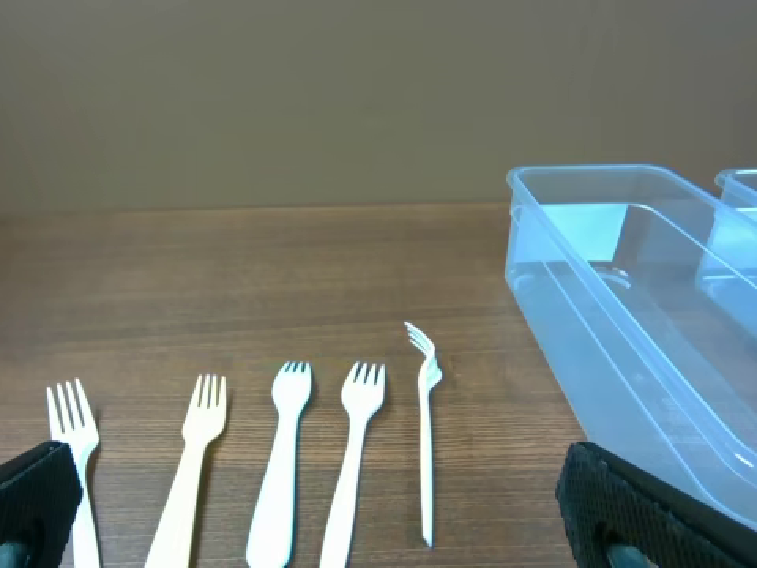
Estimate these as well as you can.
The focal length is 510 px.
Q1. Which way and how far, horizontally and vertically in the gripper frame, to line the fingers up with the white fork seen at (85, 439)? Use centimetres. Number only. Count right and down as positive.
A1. -14.8, 15.6

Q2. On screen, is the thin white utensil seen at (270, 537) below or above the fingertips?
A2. below

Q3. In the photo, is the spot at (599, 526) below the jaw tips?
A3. yes

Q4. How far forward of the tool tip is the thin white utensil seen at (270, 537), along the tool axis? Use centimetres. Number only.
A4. 10.6

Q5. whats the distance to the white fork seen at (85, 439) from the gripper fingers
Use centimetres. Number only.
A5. 27.6

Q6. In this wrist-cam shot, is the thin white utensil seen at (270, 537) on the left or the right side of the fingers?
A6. left

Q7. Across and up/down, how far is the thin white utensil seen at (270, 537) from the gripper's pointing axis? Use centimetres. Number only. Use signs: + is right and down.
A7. -2.6, 15.7

